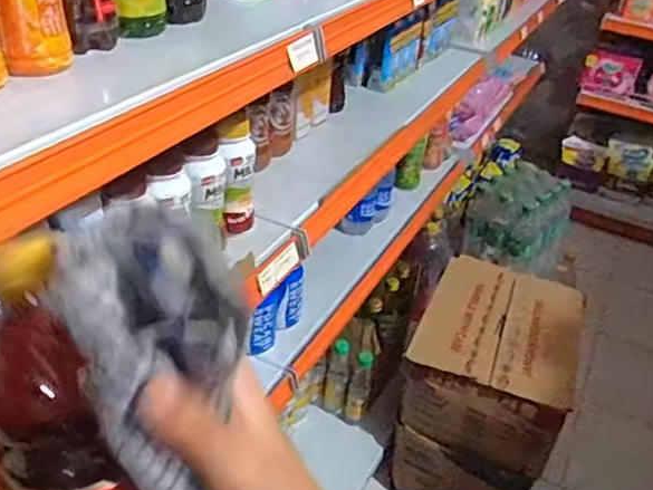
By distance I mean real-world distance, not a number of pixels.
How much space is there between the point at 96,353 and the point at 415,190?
1305 mm

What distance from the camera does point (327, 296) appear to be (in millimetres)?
1190

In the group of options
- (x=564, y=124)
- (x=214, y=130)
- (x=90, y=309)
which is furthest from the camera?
(x=564, y=124)

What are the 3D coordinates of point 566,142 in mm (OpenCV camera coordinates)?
(887, -377, 2361)

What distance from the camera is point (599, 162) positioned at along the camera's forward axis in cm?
226.9

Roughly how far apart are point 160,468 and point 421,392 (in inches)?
41.01

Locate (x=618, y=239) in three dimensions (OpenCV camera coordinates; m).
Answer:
(1.078, -0.019, 2.332)

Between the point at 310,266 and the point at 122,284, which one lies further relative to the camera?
the point at 310,266

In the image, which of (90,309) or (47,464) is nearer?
(90,309)

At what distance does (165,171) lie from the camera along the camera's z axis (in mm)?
642

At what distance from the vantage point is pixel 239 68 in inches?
23.21

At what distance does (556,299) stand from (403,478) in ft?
1.64

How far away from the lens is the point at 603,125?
7.555 feet

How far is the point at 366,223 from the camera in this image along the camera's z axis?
129.5cm

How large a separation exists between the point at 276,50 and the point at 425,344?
2.353 ft

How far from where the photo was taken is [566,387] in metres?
1.19

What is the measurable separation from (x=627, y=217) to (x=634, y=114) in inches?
14.19

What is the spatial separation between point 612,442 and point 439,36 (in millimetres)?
961

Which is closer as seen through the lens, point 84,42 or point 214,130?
point 84,42

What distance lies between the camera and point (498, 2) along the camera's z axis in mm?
1554

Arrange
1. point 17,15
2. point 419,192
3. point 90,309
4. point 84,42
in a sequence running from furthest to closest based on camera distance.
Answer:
point 419,192
point 84,42
point 17,15
point 90,309

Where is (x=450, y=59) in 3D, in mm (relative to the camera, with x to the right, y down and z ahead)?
(286, -425, 1490)

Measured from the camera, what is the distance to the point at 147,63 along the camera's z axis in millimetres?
609
